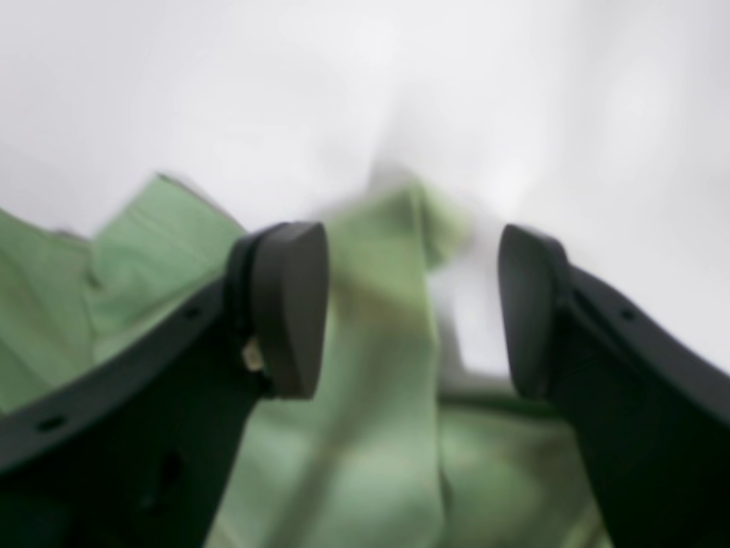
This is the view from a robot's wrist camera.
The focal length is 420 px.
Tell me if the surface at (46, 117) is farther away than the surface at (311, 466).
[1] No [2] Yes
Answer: [2]
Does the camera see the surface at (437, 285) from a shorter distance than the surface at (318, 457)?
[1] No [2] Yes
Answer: [2]
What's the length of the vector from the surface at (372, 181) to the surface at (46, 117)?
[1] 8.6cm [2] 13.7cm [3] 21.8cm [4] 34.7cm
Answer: [3]
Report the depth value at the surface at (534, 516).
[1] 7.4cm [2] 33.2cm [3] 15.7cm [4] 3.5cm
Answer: [3]
